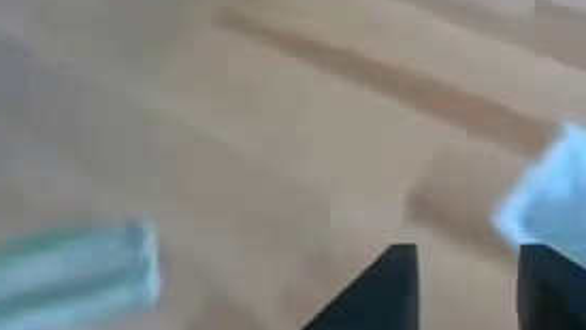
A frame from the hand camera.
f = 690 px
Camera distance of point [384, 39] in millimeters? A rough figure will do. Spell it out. Two hundred eighty-one millimetres.
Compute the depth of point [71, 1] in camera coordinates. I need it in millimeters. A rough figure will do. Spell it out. Three hundred twenty-three millimetres.
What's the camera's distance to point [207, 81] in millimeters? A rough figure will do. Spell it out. Two hundred eighty-eight millimetres.
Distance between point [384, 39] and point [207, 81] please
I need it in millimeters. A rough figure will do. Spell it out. Seventy-four millimetres.
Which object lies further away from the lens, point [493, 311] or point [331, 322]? Point [493, 311].
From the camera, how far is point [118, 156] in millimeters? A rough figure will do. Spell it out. Two hundred eighty millimetres.
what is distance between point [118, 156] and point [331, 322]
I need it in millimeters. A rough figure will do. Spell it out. Two hundred fifteen millimetres.
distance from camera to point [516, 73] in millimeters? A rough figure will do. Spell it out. Two hundred sixty-two millimetres.
